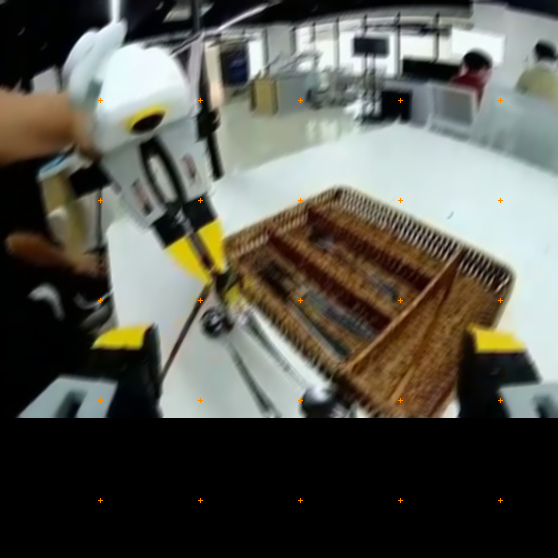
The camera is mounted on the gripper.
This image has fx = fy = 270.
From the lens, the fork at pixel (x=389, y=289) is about 321 millimetres away.
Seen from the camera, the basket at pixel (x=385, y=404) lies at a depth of 164 millimetres.
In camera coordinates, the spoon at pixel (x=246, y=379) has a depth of 248 millimetres.
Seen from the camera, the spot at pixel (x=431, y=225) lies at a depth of 455 millimetres.
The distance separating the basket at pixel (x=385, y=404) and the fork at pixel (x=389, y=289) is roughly 177 millimetres.
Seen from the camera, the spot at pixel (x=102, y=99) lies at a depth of 113 millimetres.
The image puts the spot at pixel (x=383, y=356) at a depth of 248 millimetres.
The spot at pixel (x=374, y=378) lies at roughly 227 millimetres from the camera.
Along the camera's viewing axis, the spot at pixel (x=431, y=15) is 3691 millimetres out.
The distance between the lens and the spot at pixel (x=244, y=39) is 5767 millimetres.
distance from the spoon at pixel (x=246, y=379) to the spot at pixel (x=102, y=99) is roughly 286 millimetres
